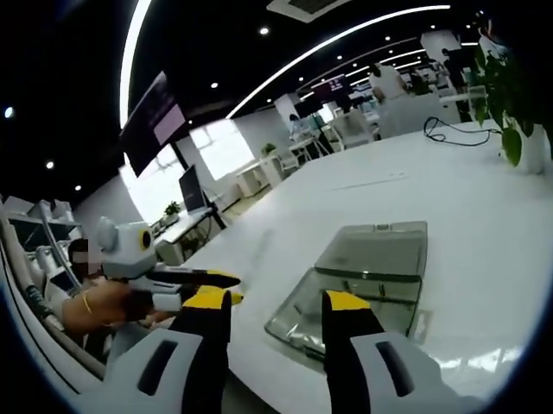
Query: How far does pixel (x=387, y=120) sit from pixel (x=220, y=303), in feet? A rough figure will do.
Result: 4 feet
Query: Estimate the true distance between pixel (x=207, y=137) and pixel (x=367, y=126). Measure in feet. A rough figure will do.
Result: 15 feet
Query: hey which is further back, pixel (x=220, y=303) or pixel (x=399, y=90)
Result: pixel (x=399, y=90)
